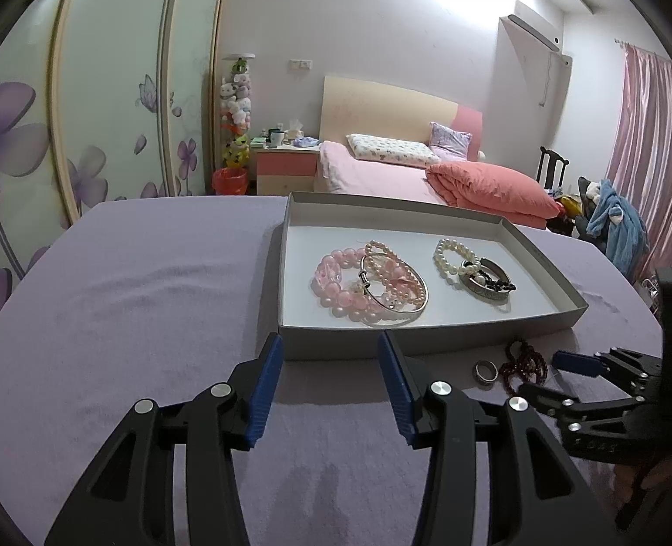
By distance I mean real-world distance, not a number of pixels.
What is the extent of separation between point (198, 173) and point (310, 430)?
6.564 ft

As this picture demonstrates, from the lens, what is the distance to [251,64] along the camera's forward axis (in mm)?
1529

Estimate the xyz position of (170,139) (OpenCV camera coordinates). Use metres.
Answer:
(-0.885, -0.714, 1.108)

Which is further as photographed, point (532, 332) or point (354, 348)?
point (532, 332)

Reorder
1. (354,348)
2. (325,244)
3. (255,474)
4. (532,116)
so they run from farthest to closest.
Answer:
(532,116) > (325,244) > (354,348) > (255,474)

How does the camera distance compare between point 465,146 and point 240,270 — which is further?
point 465,146

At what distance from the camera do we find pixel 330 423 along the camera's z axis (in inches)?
5.48

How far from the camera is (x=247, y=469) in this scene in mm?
109

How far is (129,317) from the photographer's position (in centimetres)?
17.0

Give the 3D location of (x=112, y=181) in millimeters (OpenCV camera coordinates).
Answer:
(-865, -352, 725)

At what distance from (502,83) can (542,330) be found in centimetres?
282.1

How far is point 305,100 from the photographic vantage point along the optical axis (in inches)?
70.54

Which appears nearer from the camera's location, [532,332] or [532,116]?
[532,332]

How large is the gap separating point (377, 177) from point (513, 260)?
1.241 meters

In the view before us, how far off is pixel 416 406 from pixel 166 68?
1.561 metres

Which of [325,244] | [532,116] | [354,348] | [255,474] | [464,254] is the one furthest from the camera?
[532,116]

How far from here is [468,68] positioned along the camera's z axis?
1663mm

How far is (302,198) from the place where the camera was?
312 mm

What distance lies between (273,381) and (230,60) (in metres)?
2.222

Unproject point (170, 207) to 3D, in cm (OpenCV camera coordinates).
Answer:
(-23.4, -9.3, 32.1)

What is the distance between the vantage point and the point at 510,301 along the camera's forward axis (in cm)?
24.8

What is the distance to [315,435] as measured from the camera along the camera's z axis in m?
0.132

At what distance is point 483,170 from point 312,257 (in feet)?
4.368
